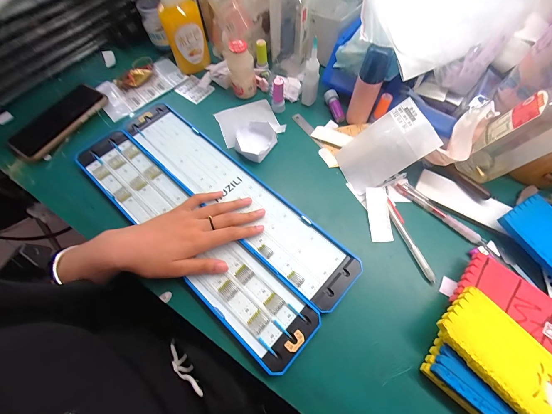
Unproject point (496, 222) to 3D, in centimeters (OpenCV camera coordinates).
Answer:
(31.4, 2.2, 37.2)

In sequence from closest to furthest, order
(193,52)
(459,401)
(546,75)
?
(459,401) → (546,75) → (193,52)

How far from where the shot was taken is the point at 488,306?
0.967 feet

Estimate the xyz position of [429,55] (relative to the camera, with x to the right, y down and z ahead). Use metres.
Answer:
(0.208, -0.205, 0.354)

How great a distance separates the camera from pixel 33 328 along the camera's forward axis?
0.824 ft

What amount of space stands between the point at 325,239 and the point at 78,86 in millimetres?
530

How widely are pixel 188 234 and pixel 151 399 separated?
18.4 cm

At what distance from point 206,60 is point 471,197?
1.756ft

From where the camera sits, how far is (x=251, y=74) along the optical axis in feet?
1.532

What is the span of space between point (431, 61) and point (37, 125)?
0.652 m

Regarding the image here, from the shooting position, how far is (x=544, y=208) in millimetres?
362

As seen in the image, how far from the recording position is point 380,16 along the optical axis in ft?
1.089

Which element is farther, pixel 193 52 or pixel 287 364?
pixel 193 52

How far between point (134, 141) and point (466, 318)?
52.7cm

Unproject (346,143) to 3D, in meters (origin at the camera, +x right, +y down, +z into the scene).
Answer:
(0.115, -0.105, 0.430)

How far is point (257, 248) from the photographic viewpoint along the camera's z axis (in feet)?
1.195

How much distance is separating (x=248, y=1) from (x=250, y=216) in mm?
362

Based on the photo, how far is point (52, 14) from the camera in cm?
45.3

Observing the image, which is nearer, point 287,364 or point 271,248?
point 287,364

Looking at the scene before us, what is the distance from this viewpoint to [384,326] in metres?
0.329

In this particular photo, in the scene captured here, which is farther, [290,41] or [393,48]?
[290,41]

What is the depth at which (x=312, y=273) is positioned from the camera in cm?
34.9

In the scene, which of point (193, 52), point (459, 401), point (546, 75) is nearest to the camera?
point (459, 401)
